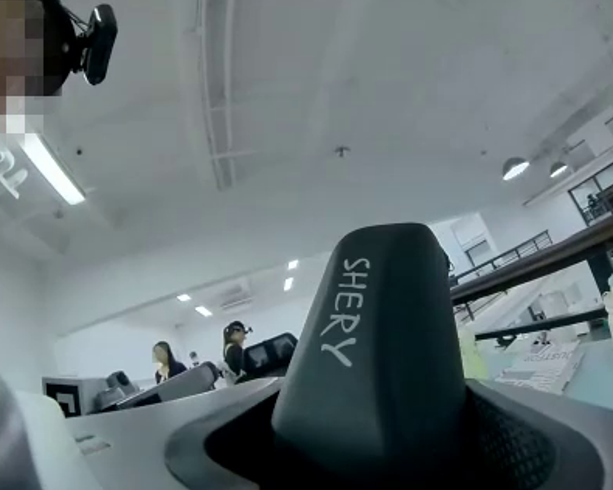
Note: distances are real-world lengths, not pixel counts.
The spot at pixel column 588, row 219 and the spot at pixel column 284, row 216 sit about 7.40 metres from each other.
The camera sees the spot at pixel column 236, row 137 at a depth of 2.88 metres.
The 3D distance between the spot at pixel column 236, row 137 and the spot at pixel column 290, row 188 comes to 1.05 metres.
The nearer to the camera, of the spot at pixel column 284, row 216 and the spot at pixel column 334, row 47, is the spot at pixel column 334, row 47.
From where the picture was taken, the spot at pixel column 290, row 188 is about 3.54 metres away.
